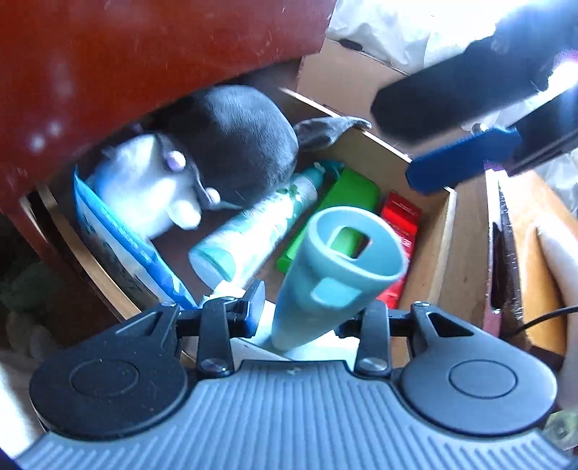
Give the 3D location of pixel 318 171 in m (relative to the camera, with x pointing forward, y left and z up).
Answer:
(0.346, -0.034, 0.090)

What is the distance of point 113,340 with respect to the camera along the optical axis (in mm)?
64

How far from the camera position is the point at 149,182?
0.656 ft

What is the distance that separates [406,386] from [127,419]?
0.207 feet

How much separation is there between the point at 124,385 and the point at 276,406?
1.45 inches

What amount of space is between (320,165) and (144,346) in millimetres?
331

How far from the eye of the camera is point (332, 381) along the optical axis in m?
0.06

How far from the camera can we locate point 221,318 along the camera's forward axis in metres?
0.09

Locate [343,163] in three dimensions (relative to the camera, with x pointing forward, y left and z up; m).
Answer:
(0.357, -0.070, 0.106)

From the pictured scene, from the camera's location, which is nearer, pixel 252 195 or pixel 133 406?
pixel 133 406

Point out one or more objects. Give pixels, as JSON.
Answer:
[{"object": "green box", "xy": [347, 195]}, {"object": "red box", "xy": [399, 224]}, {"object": "black cable", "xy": [544, 317]}, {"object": "white-green bottle", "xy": [260, 228]}, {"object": "wooden drawer", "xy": [446, 231]}, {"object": "blue-white packet", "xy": [119, 231]}]

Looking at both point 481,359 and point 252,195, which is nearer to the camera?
point 481,359

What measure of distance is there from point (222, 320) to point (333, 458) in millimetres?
64

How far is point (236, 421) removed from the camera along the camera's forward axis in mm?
46

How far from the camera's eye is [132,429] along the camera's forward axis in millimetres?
37

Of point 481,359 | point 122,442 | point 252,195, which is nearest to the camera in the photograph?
point 122,442

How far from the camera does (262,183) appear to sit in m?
0.26

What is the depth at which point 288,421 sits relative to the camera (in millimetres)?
47
